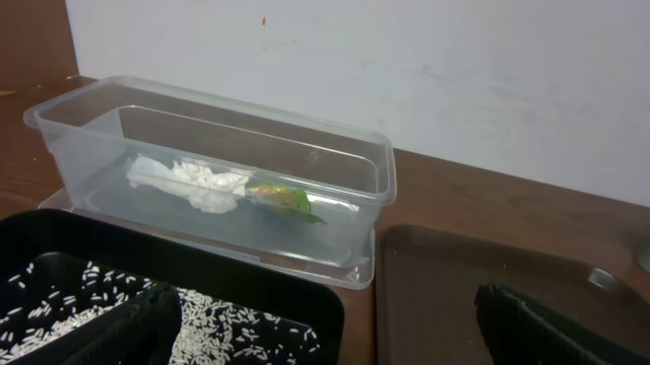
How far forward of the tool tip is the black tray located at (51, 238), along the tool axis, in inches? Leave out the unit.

6.2

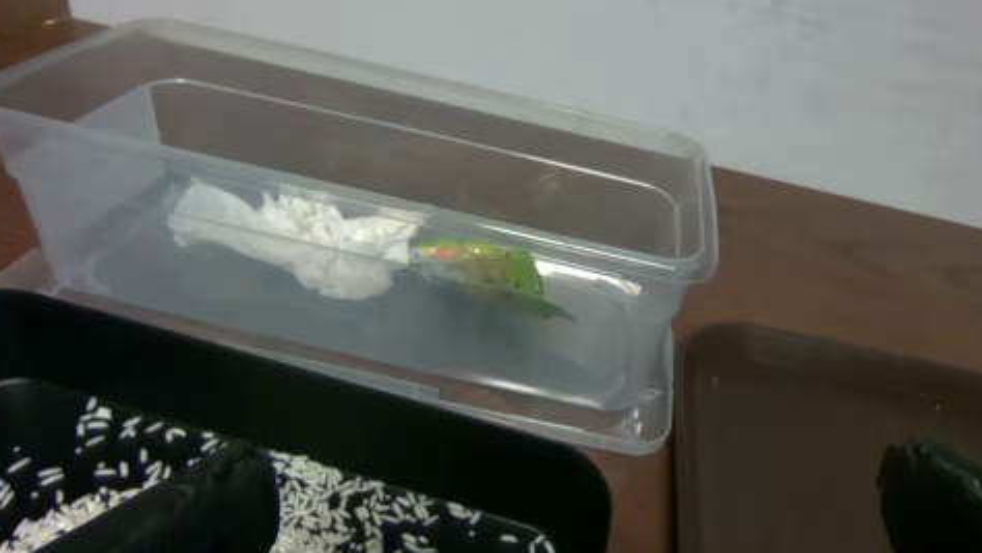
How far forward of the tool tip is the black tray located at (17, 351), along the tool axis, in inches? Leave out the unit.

6.2

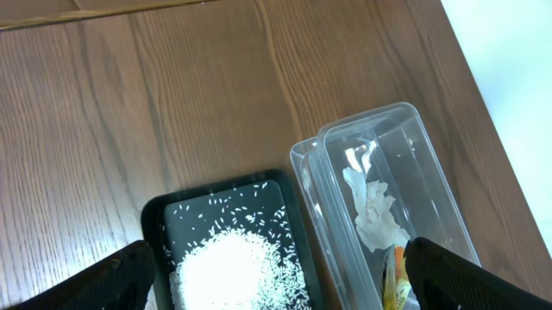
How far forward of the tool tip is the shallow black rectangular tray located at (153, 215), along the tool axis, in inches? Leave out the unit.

8.6

